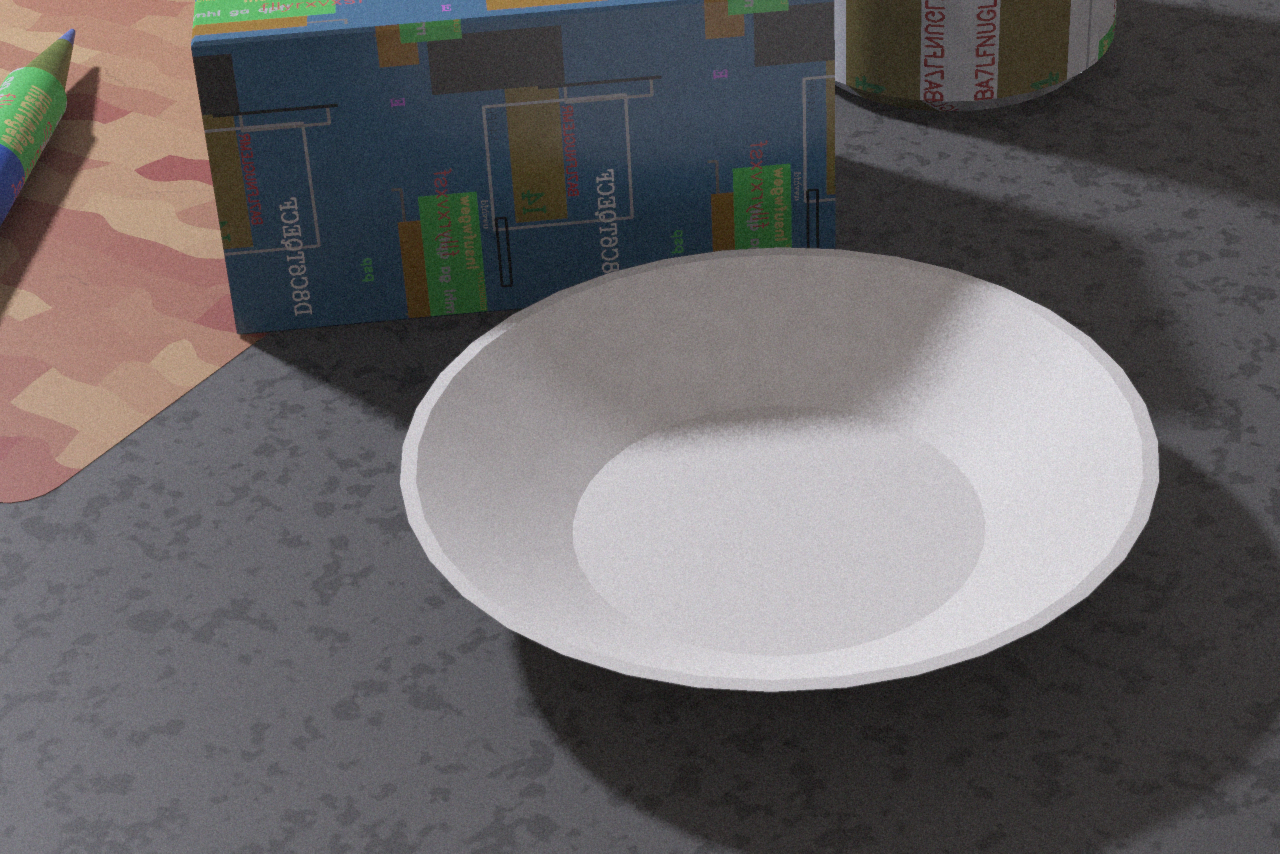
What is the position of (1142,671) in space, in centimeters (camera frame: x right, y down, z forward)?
(9.1, 4.4, 47.4)

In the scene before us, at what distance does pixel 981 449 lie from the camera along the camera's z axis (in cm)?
52.1

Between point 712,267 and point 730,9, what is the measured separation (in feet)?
0.178

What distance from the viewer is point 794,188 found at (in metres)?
0.573

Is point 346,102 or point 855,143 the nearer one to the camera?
point 346,102

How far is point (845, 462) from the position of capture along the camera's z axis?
52.5 centimetres

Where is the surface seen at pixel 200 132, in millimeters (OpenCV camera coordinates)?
(-111, -75, 660)

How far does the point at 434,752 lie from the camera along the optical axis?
1.527 ft

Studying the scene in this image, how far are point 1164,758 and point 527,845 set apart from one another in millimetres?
112

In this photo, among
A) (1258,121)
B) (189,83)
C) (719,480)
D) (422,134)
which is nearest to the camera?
(719,480)

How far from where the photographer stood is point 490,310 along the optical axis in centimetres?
58.3

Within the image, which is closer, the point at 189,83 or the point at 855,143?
the point at 855,143

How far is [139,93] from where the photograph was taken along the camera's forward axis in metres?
0.679

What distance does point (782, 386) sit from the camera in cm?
54.4

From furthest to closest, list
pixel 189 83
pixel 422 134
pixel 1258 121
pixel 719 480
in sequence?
pixel 189 83, pixel 1258 121, pixel 422 134, pixel 719 480

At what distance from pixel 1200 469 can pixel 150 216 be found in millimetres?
259

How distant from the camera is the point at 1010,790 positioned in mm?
451

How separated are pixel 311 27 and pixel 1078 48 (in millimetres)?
206

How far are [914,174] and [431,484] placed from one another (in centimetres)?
18.2

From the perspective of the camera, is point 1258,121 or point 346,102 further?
point 1258,121

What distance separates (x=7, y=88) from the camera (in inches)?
25.53

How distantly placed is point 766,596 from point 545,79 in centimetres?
12.9

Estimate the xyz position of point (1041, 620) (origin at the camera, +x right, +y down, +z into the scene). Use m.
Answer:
(0.070, 0.034, 0.452)
